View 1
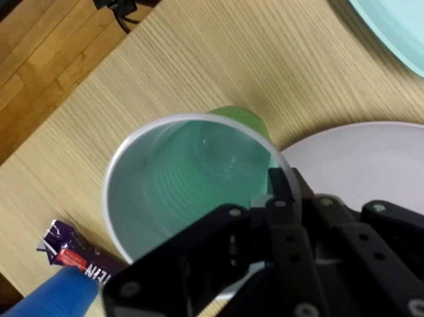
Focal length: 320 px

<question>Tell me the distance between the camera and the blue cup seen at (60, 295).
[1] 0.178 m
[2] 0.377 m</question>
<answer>[2]</answer>
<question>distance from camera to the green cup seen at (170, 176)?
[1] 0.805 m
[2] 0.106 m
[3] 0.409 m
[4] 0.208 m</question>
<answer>[4]</answer>
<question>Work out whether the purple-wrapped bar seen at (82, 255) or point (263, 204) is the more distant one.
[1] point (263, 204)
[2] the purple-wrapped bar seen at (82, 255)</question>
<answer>[2]</answer>
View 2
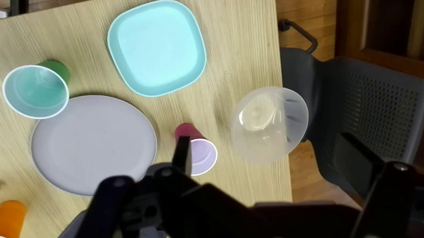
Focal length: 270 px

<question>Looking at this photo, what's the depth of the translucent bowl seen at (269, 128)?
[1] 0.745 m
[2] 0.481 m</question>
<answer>[1]</answer>
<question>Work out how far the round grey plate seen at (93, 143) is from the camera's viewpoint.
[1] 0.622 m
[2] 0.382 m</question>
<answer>[1]</answer>
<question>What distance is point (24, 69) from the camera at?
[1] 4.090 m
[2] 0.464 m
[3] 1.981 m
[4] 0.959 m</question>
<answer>[2]</answer>
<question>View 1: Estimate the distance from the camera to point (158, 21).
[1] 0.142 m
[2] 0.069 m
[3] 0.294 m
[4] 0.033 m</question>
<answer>[3]</answer>
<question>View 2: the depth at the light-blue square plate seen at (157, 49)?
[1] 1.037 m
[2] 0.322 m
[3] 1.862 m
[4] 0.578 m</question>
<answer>[4]</answer>
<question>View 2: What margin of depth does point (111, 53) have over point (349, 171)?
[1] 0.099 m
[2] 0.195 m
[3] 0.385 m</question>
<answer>[3]</answer>
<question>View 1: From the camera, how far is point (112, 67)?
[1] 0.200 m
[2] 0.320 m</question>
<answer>[2]</answer>
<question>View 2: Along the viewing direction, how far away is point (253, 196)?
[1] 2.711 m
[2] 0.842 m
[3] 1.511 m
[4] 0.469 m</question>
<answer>[2]</answer>
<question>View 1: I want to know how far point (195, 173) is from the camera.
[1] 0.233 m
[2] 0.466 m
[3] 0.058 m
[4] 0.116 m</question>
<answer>[1]</answer>
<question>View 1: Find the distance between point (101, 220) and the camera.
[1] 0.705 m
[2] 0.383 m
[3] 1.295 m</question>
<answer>[2]</answer>
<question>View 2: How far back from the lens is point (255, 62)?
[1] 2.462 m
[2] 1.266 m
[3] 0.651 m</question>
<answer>[3]</answer>
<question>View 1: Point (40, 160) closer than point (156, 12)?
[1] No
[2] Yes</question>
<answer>[1]</answer>
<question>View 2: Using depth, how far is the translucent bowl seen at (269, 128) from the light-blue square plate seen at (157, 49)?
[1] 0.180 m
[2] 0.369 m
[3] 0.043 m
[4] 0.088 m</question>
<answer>[2]</answer>
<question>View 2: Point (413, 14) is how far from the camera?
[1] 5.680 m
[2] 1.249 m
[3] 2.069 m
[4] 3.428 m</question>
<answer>[2]</answer>
